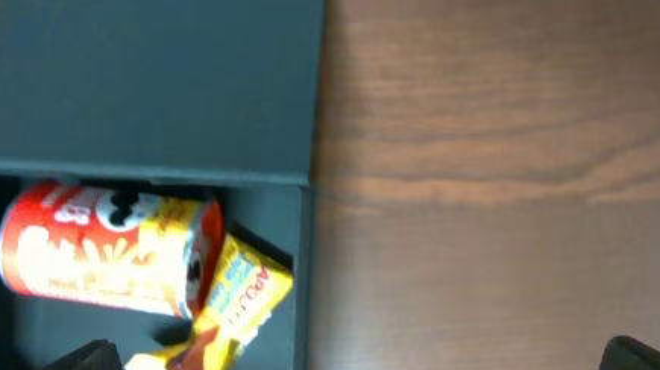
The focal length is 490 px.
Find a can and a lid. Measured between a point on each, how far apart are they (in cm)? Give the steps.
Can: pixel (103, 246), depth ≈ 25.8 cm
Lid: pixel (137, 72), depth ≈ 27.3 cm
Difference in the image plane ≈ 9.6 cm
Depth difference = 27.3 - 25.8 = 1.5 cm
Straight-line distance = √(difference in the image plane² + depth difference²) = √(9.6² + 1.5²) = 9.7 cm
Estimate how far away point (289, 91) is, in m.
0.271
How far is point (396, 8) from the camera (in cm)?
33.0
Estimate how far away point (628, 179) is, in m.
0.333
